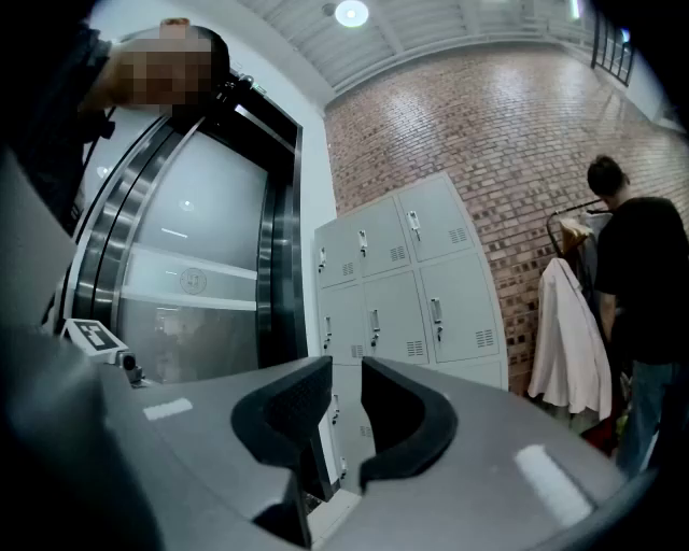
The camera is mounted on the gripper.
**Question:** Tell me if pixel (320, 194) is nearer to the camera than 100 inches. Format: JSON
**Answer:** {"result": true}

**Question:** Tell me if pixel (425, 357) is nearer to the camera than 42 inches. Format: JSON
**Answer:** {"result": true}

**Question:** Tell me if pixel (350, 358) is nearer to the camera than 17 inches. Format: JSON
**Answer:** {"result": false}

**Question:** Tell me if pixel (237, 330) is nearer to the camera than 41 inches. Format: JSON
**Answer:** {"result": true}

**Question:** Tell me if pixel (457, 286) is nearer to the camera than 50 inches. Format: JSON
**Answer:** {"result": true}

